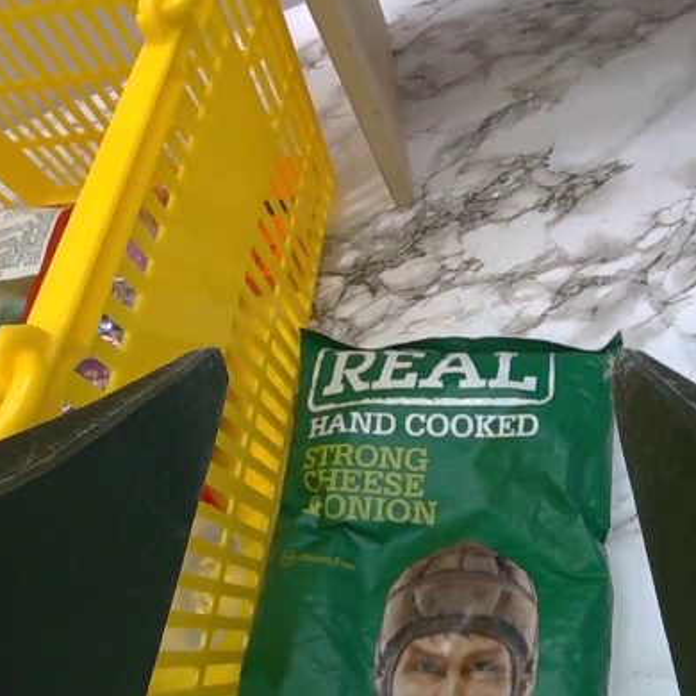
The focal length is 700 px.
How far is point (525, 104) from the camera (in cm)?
52.6
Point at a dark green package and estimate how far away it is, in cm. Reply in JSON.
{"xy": [438, 566], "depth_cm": 32.4}
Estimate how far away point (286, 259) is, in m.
0.41
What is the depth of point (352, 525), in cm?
34.0
